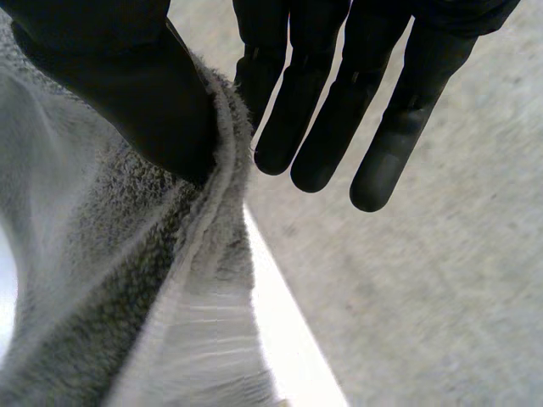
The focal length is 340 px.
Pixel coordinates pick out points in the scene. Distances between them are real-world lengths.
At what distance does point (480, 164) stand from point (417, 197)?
0.12m

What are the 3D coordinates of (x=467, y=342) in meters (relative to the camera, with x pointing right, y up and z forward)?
(0.365, -0.262, 0.608)

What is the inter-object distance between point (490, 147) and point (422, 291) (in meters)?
0.29

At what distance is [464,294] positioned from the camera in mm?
609

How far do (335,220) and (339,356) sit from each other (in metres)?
0.29

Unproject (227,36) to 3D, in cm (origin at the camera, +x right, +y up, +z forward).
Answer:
(-10.1, 40.9, 82.6)

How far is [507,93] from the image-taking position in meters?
0.57

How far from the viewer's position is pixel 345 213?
70.4 cm

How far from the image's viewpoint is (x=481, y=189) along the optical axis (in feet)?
1.95

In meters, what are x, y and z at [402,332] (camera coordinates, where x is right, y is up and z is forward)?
(0.265, -0.262, 0.657)

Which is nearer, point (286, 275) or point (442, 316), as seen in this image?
point (442, 316)

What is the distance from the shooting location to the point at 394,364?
66.5 centimetres

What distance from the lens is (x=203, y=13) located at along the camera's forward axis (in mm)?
858

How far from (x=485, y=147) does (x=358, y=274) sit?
13.20 inches

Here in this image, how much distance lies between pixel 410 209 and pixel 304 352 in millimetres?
356

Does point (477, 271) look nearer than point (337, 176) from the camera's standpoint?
Yes

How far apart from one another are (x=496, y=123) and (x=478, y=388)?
0.48 meters

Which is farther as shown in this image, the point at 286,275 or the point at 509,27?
the point at 286,275

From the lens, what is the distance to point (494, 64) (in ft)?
1.91

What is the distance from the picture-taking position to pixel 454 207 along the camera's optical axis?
61.3 cm

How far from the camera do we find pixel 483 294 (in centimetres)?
59.5
